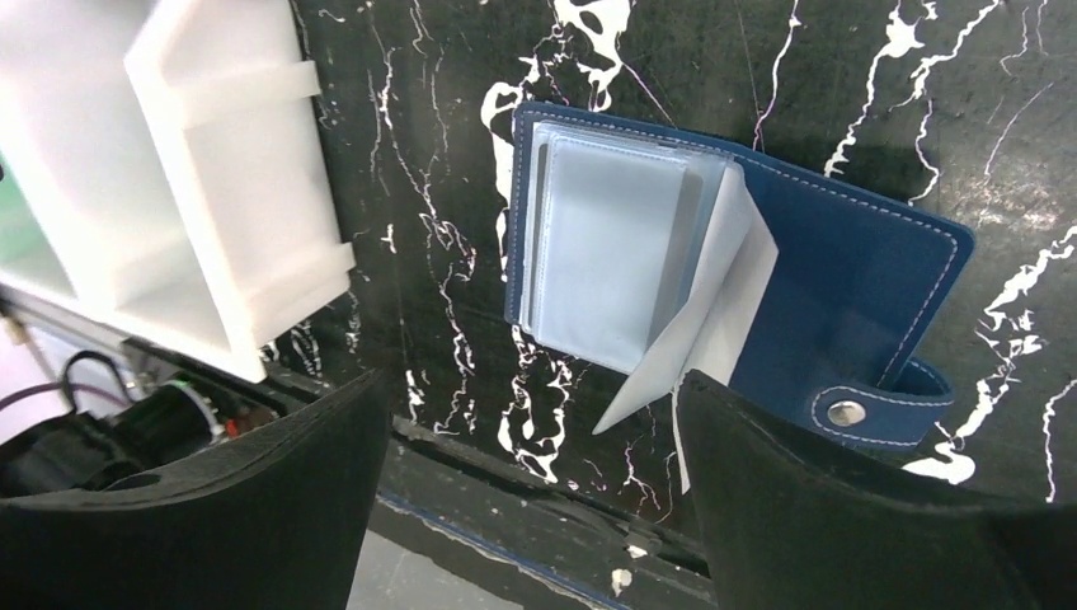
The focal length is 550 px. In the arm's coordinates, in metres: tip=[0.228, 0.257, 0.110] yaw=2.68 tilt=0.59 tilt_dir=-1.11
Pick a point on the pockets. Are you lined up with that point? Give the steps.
Pockets: at (602, 254)
Spot straight below the gripper: (631, 265)
Error right in the picture ≈ -0.012 m
Error up in the picture ≈ 0.002 m
Picture right, in the arm's axes = (cos(yaw), sin(yaw)) = (cos(2.68), sin(2.68)) = (-0.895, 0.445)
Picture up, in the arm's axes = (-sin(yaw), cos(yaw)) = (-0.445, -0.895)
Move = error right · picture right + error up · picture up = -0.012 · (-0.895, 0.445) + 0.002 · (-0.445, -0.895) = (0.010, -0.007) m
New position = tip + move = (0.228, 0.257) + (0.010, -0.007) = (0.238, 0.250) m
Length of the move = √(0.010² + (-0.007)²) = 0.012 m
Lined up (within 0.02 m)? 0.012 < 0.02, so yes
